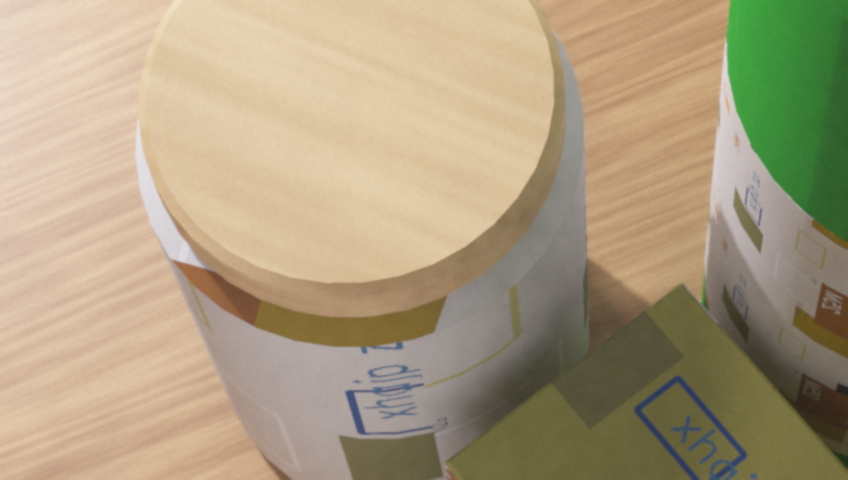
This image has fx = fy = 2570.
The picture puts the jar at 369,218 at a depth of 18.8 inches.
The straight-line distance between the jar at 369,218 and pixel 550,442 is 2.8 inches.
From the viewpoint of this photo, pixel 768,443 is 20.3 inches away.
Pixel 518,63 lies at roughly 19.2 inches from the camera.
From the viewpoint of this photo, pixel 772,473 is 20.2 inches away.
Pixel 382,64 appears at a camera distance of 19.2 inches.
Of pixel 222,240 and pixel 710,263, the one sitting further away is pixel 710,263.
